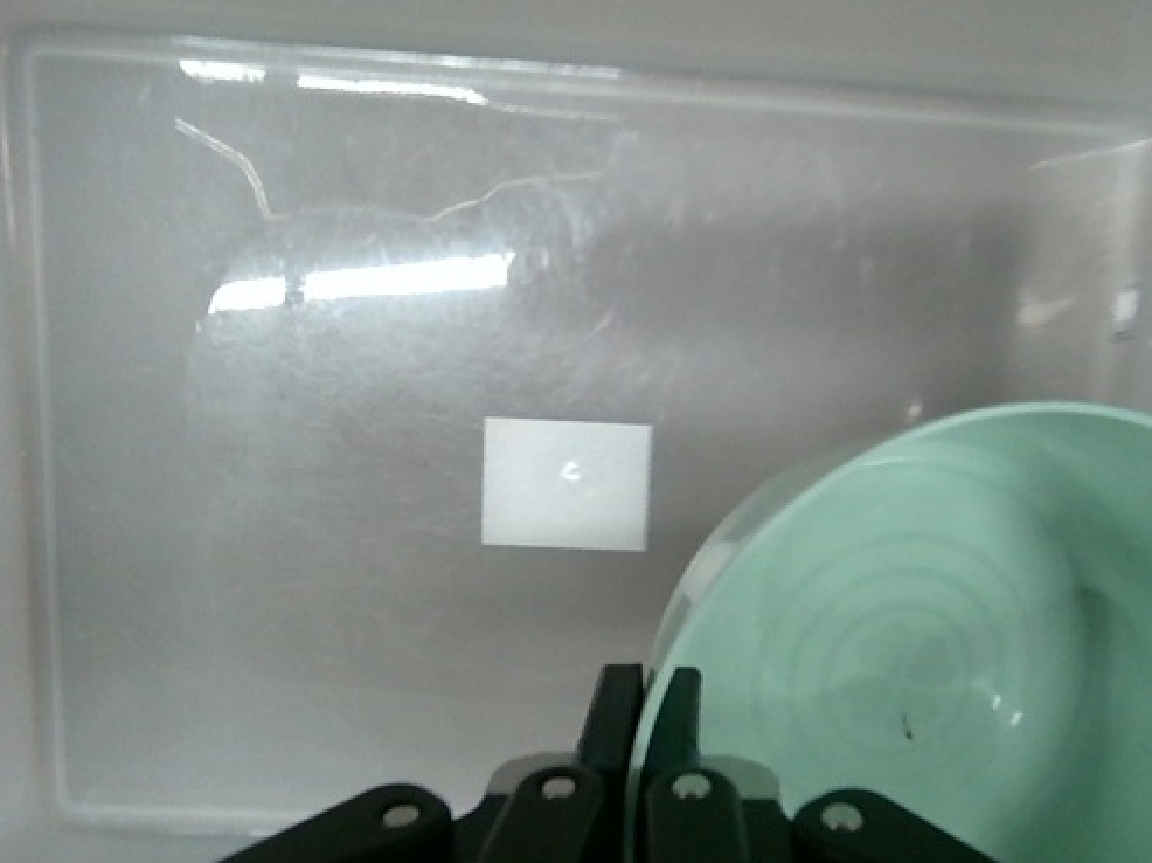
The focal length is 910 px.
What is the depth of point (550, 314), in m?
0.238
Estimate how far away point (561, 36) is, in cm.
21.0
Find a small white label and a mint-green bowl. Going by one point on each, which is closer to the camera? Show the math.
Small white label: pixel (564, 482), depth ≈ 24.5 cm
Mint-green bowl: pixel (1041, 623), depth ≈ 19.0 cm
Compare the depths: 19.0 < 24.5
Closer: mint-green bowl
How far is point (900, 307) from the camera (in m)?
0.243
